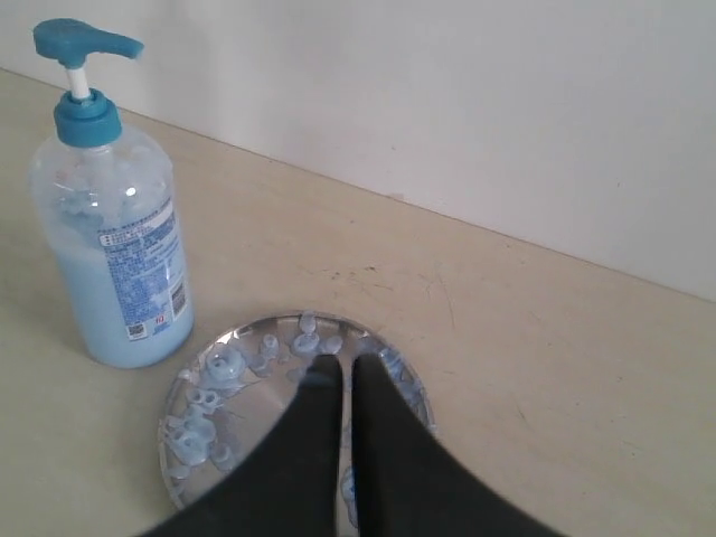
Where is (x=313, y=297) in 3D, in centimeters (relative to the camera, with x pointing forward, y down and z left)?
(53.9, 5.0, 4.1)

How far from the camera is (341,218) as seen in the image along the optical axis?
0.634 m

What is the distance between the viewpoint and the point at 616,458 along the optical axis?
0.440m

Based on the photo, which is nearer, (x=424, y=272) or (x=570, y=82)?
(x=570, y=82)

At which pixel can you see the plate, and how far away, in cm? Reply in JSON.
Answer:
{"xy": [223, 379], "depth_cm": 45.3}

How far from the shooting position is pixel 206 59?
636 mm

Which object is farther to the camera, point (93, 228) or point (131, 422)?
point (131, 422)

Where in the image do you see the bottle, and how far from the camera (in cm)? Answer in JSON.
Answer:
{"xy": [106, 224], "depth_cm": 35.0}

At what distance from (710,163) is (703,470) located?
0.256 metres

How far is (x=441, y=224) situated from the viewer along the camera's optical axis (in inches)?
25.29

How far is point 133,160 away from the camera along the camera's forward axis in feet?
1.162

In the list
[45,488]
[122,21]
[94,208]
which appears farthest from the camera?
[122,21]

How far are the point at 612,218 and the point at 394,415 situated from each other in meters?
0.539

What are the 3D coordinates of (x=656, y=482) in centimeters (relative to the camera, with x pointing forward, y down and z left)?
(42.7, 18.2, -23.0)

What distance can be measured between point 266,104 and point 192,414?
36.6cm

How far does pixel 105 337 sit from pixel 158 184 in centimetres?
14.0

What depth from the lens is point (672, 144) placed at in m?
0.489

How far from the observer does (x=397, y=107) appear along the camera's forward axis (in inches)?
22.68

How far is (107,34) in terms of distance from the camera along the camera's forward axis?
0.305 metres
